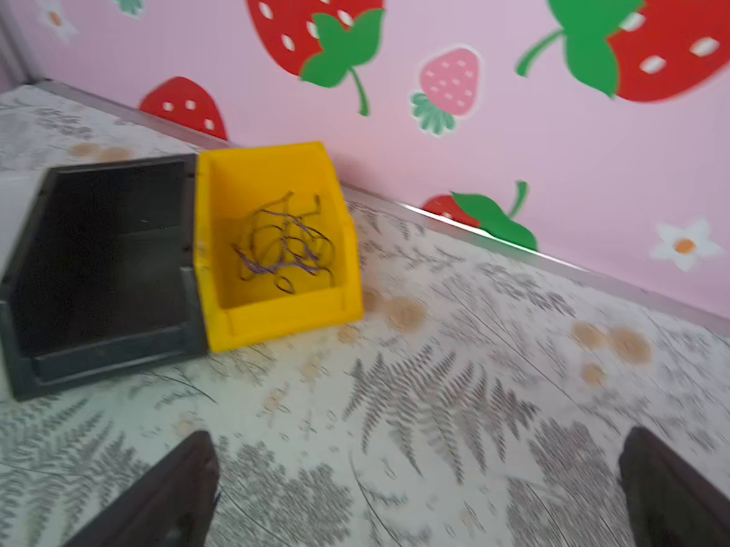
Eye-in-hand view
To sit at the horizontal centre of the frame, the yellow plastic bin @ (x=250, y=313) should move right.
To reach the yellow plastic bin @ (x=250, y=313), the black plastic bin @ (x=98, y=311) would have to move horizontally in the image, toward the right.
